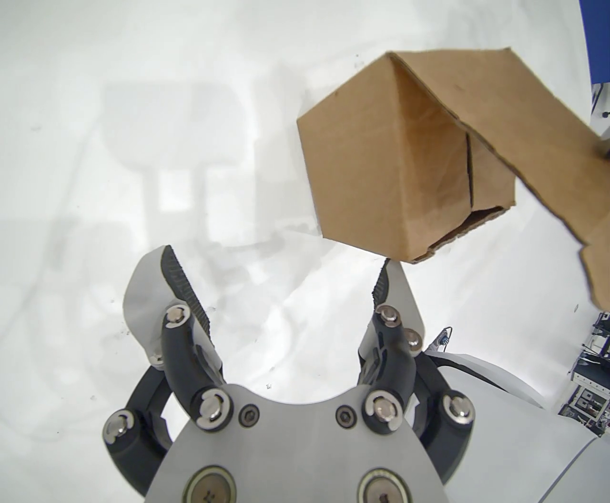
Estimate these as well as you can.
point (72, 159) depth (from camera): 4.1 inches.
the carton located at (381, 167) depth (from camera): 3.8 inches.
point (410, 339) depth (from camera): 3.2 inches.
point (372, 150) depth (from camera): 3.8 inches.
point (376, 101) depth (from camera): 3.4 inches.
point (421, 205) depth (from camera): 3.8 inches.
